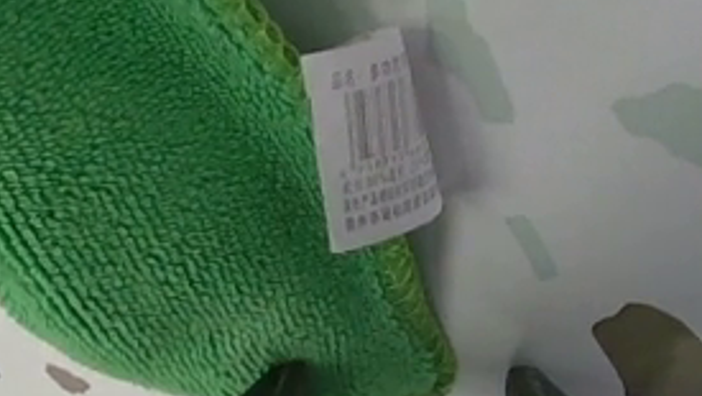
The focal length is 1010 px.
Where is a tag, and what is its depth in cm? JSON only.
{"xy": [379, 180], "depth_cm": 11.9}
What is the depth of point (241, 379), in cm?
14.0
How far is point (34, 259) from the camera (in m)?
0.119
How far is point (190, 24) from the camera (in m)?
0.112
